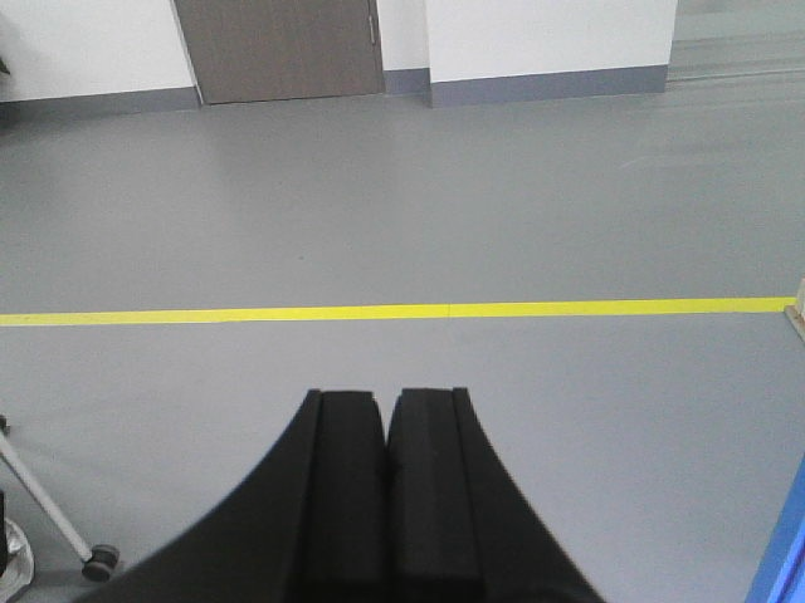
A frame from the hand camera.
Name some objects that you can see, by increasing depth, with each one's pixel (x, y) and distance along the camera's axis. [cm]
blue panel: [634, 79], 253.4 cm
brown door: [240, 50], 293.6 cm

